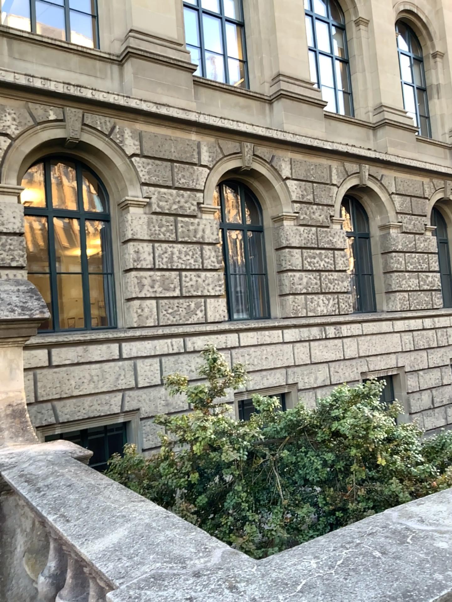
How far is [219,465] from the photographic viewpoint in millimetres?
2982

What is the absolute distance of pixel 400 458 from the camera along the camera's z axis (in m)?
2.87

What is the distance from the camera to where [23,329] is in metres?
3.44

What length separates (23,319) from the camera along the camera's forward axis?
3445mm

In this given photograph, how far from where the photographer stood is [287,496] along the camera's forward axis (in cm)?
294

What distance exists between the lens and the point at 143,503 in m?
1.77

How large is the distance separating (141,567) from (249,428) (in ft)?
5.41

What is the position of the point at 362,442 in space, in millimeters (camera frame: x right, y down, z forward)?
(748, 804, 2730)

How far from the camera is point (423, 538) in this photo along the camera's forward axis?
55.2 inches

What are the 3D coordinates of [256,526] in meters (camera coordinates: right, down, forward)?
(0.17, 1.24, 2.69)

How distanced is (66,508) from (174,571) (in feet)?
2.30

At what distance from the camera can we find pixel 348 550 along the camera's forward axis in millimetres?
1341

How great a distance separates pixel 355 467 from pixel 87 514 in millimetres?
1631

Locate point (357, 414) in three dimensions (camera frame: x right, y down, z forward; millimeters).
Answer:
(726, 653, 2742)

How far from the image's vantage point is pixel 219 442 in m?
2.80
